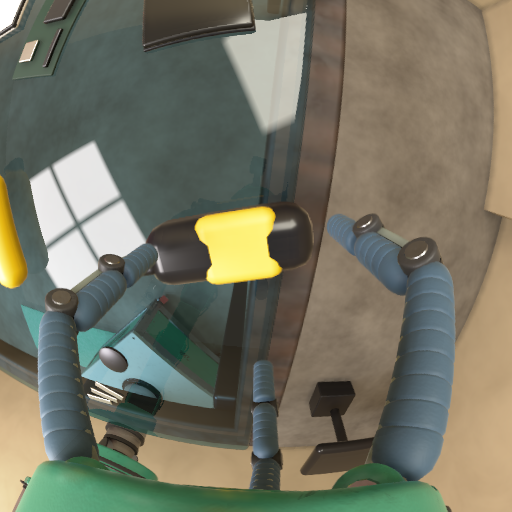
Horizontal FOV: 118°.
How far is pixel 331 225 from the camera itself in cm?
13.9

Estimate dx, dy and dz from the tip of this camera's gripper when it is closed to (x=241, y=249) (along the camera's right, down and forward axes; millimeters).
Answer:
(-5, -27, 2)

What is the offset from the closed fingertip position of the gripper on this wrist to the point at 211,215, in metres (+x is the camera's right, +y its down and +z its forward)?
(-0.026, -0.051, 0.004)

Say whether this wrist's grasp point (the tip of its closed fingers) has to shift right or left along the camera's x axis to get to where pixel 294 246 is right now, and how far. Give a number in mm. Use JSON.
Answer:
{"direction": "right", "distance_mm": 31}

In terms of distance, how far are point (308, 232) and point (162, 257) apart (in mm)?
105

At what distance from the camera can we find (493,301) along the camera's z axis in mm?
970

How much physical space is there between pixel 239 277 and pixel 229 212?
0.152ft

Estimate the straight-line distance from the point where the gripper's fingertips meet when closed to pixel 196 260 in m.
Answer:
0.042

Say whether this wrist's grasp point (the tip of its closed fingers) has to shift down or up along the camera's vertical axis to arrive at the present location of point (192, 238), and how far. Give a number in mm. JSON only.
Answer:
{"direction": "up", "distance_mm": 35}

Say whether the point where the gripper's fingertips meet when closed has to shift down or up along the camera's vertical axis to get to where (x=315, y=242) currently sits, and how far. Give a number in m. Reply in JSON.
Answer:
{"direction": "up", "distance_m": 0.037}

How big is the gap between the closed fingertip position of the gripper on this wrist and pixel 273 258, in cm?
2.8

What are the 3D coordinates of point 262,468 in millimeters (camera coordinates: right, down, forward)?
(4, 115, 100)

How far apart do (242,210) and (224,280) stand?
0.168 feet

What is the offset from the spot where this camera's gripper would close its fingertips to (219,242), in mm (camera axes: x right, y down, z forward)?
(-20, -32, 0)

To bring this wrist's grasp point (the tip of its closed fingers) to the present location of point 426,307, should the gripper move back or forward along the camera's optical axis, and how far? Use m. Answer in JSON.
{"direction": "back", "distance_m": 0.113}

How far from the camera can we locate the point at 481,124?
776mm

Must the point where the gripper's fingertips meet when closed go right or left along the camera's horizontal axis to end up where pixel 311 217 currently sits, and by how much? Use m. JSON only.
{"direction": "right", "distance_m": 0.060}

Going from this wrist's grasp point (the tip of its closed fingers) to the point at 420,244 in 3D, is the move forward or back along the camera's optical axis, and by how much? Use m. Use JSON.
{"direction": "back", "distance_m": 0.097}

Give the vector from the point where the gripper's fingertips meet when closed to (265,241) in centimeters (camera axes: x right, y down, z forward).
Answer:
(1.1, -3.3, 0.0)

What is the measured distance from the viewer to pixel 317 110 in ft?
0.667
